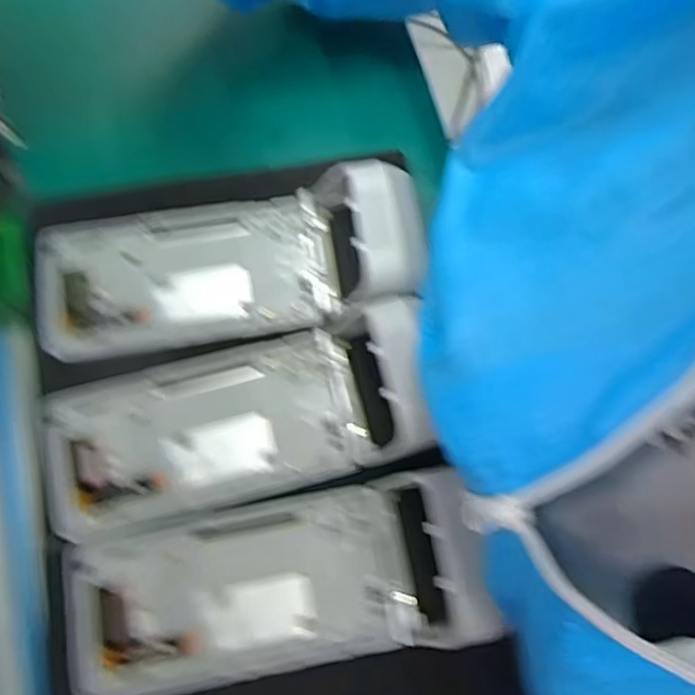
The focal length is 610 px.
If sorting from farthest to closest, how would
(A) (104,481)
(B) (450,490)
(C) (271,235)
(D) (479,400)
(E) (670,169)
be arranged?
1. (C) (271,235)
2. (A) (104,481)
3. (B) (450,490)
4. (D) (479,400)
5. (E) (670,169)

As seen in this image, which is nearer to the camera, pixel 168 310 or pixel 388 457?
pixel 388 457

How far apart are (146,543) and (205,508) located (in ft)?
0.12

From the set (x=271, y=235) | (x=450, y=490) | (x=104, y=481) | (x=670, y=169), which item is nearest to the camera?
(x=670, y=169)

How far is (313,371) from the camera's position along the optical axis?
14.19 inches

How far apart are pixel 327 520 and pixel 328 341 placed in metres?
0.10

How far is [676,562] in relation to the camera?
191mm

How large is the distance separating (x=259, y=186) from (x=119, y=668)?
28.4 cm

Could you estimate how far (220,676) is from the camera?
12.43 inches

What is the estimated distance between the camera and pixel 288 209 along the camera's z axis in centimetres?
38.6

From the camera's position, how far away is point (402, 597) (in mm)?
329

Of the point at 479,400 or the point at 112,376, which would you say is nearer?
the point at 479,400

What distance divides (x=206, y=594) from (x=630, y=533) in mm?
220

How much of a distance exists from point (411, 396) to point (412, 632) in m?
0.12

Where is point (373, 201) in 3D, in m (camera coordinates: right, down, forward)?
(0.014, -0.081, 0.343)

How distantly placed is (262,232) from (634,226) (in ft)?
0.80

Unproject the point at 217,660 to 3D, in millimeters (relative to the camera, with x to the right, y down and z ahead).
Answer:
(-67, 162, 319)

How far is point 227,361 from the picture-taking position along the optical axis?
361mm

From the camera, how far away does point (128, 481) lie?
13.42 inches

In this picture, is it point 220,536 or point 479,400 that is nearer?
point 479,400

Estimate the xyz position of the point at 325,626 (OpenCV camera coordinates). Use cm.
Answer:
(-1.1, 14.8, 32.5)

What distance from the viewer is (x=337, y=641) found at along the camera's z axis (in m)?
0.32

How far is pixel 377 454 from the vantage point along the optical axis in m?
0.33
